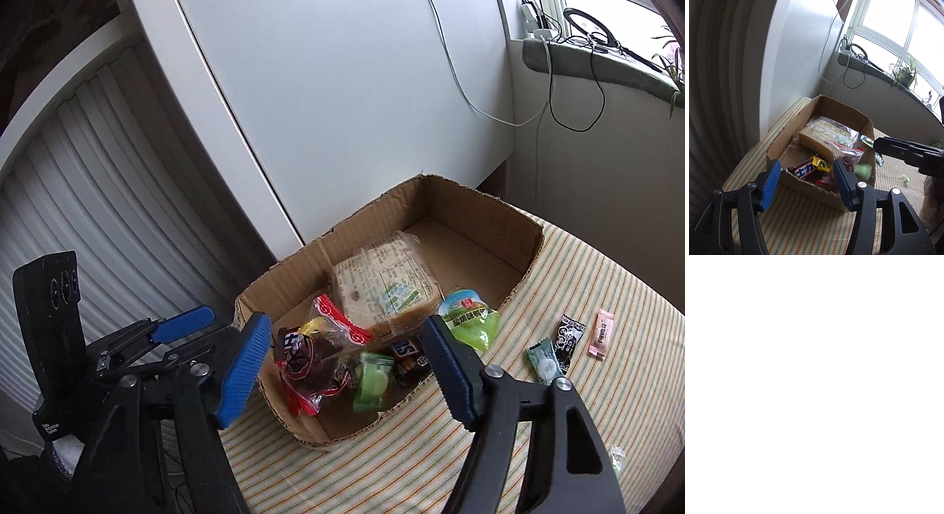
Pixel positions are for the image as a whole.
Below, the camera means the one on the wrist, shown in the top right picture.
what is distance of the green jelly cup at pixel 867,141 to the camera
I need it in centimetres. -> Its depth is about 23.6 centimetres.
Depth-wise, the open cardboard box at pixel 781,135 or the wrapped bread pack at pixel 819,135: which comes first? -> The nearer one is the open cardboard box.
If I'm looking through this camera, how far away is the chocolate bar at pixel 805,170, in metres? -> Its depth is about 0.186 metres.
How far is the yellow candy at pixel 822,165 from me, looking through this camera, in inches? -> About 7.5 inches from the camera.
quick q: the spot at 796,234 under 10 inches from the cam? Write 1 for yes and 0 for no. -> 1
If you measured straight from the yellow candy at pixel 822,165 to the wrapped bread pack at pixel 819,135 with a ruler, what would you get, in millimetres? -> Approximately 61 millimetres.
